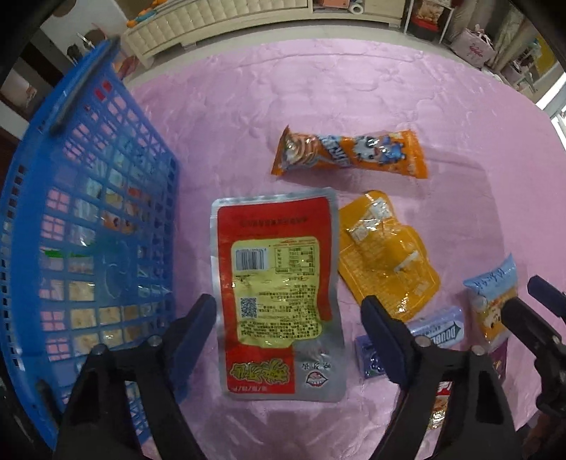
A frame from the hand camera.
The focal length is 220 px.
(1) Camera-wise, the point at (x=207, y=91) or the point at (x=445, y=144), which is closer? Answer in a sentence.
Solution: Looking at the point at (x=207, y=91) and the point at (x=445, y=144), the camera sits closer to the point at (x=445, y=144).
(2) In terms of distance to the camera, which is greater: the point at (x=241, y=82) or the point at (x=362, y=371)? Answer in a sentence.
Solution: Comparing how far the point at (x=241, y=82) and the point at (x=362, y=371) are from the camera, the farther is the point at (x=241, y=82).
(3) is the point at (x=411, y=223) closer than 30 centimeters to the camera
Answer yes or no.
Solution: yes
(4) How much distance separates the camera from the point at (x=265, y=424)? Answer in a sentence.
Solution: Seen from the camera, the point at (x=265, y=424) lies at a depth of 10.9 centimeters.
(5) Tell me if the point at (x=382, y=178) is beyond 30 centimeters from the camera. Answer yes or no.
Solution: no
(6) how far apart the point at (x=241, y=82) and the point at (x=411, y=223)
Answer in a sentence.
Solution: The Euclidean distance from the point at (x=241, y=82) to the point at (x=411, y=223) measures 18.7 centimeters.
